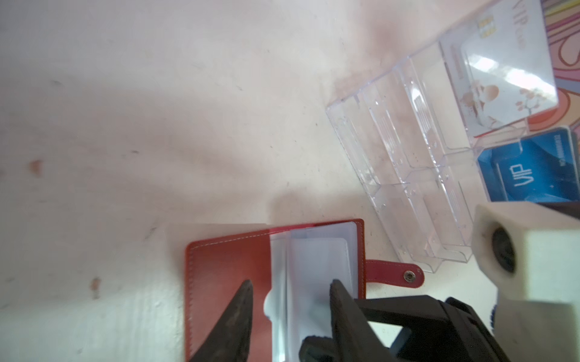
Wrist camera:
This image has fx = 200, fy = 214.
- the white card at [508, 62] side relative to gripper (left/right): Right
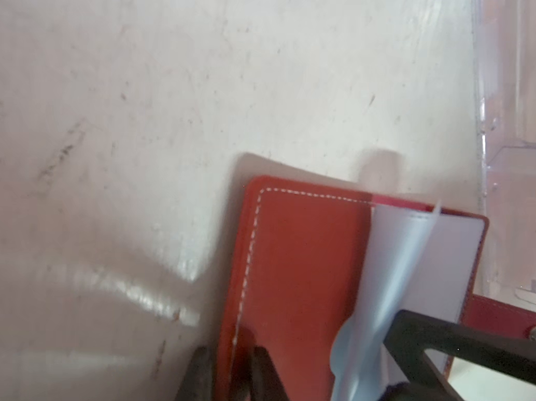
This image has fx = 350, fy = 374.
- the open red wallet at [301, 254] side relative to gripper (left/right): Right
